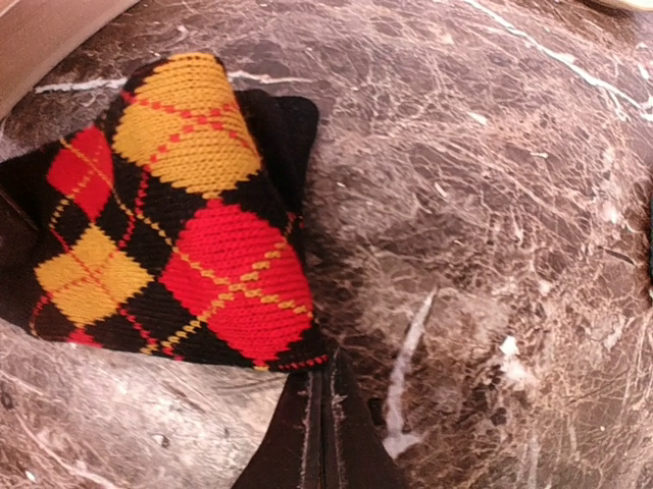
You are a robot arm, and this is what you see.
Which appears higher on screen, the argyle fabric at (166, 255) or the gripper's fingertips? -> The argyle fabric at (166, 255).
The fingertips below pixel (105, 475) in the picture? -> No.
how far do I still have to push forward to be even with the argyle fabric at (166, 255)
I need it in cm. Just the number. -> 1.4
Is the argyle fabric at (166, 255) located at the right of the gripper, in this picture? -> No.
